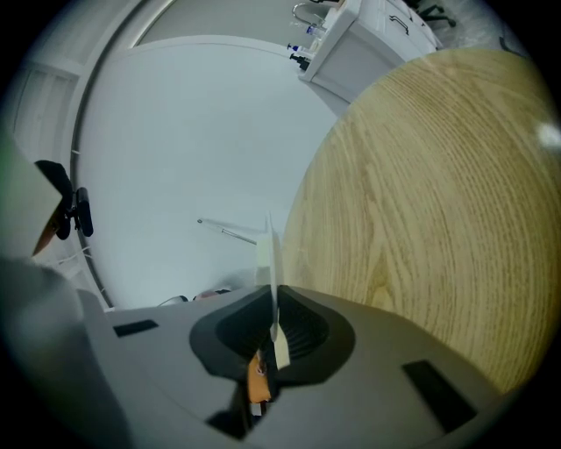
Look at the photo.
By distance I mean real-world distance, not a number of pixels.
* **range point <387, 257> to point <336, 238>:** 0.08 m
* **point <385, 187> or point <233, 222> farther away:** point <233, 222>
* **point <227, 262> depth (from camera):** 0.87 m
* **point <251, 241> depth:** 0.79 m
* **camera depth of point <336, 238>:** 0.17 m
